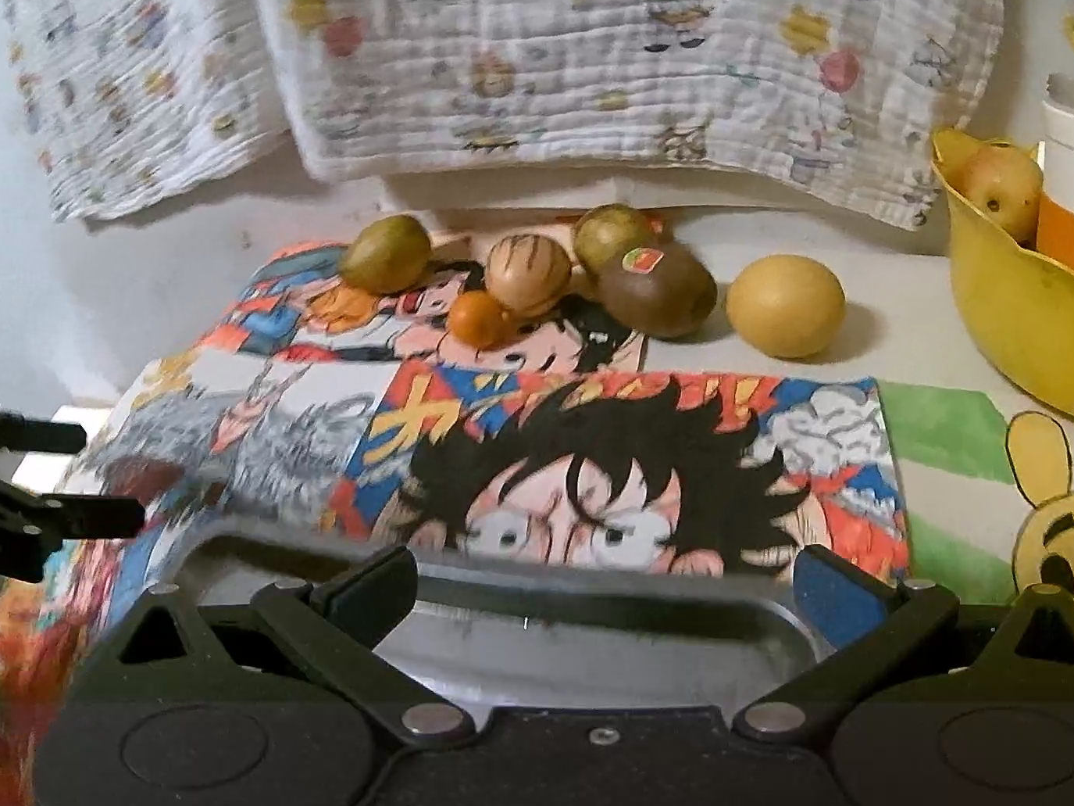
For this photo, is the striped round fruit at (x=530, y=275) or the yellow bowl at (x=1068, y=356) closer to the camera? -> yellow bowl
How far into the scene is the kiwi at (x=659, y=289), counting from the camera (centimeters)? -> 30.3
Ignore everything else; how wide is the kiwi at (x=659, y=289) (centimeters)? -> 5.7
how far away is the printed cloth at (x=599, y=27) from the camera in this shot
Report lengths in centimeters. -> 29.6
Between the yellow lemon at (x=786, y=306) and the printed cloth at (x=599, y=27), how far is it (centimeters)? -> 20.1
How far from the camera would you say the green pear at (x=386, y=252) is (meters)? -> 0.380
